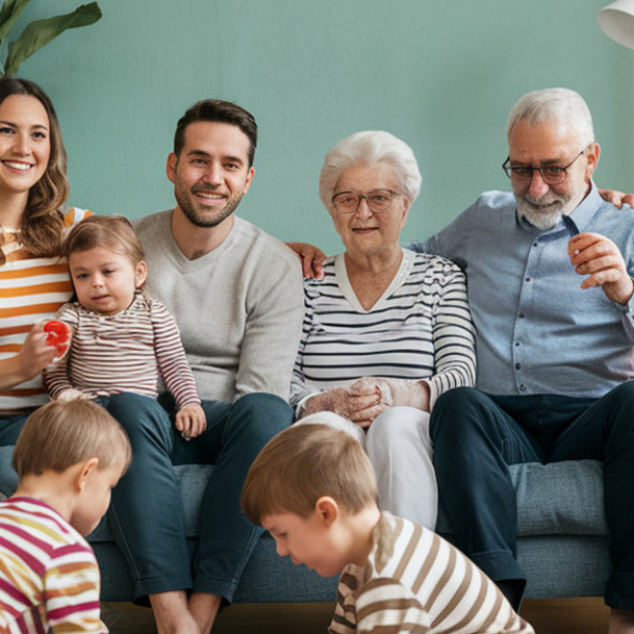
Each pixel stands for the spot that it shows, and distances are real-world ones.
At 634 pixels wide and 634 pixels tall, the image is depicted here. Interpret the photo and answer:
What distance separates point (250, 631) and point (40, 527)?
117 centimetres

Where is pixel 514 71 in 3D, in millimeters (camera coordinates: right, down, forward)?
(547, -680, 3285)

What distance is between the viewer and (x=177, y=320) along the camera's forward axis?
246cm

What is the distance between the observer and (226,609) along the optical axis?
2691 mm

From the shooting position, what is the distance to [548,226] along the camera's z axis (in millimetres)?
2465

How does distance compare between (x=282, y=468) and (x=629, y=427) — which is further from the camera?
(x=629, y=427)

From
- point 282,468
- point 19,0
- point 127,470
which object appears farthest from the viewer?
point 19,0

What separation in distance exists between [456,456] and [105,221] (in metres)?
0.83

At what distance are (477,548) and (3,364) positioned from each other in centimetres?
93

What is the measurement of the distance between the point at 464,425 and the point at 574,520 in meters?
0.27

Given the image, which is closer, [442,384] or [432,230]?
[442,384]

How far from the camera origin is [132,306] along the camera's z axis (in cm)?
234

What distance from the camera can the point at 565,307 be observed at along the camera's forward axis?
2417 mm

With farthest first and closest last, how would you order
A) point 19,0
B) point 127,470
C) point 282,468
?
point 19,0, point 127,470, point 282,468

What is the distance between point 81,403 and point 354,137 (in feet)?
3.74

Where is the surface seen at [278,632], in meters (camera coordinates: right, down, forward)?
(-0.08, 0.66, 2.49)

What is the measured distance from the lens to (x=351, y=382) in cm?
241

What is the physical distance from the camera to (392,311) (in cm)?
244

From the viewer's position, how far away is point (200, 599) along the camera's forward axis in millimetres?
2079

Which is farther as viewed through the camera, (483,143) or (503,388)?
(483,143)

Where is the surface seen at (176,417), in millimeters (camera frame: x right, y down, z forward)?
(-266, 191, 2246)

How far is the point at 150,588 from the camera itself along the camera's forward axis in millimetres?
2039

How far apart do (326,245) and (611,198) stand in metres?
1.05
